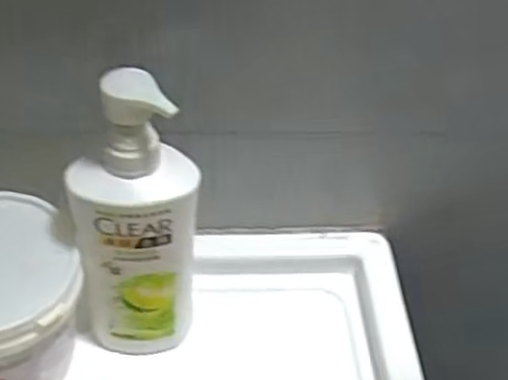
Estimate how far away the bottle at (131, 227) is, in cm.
52.1
